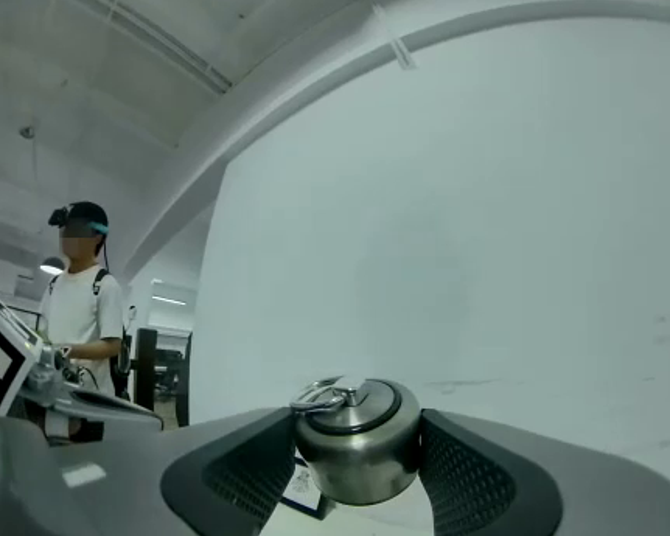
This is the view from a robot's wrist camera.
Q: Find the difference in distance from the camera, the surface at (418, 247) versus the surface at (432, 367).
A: 9.2 centimeters
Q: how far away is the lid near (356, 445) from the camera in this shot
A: 6.8 centimeters
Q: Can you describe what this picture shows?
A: A gripper with two dark, textured fingers holds a round metal container in front of a large pale wall, while someone in a white T-shirt and a dark cap with head-mounted gear stands off to the left.
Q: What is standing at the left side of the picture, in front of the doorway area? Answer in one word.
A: Person
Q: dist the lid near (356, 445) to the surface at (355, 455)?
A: 0.4 centimeters
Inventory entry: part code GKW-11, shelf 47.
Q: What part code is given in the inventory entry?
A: The part code is GKW-11.
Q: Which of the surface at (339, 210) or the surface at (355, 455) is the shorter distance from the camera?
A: The surface at (355, 455)
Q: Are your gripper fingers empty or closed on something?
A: They are closed on something.
